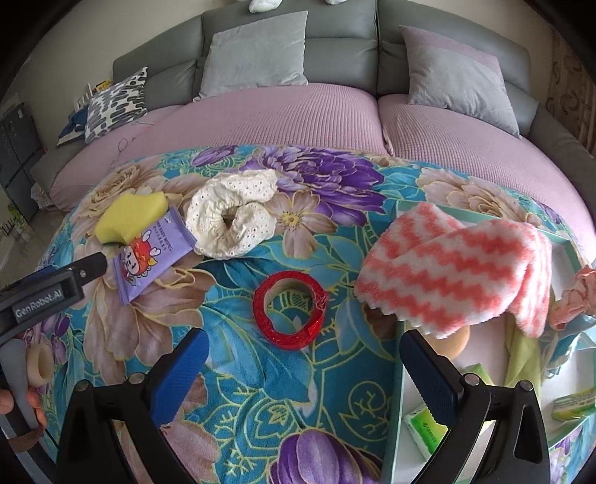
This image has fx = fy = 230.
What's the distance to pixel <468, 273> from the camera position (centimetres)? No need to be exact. Maybe 10 cm.
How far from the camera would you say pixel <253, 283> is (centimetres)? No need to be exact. The depth is 18 cm.
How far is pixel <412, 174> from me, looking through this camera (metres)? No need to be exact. Maybe 0.26 m.
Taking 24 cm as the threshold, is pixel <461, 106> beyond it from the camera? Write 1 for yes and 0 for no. 1
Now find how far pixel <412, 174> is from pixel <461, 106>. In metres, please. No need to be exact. 0.49 m
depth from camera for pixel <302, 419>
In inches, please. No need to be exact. It's roughly 5 in from the lens.
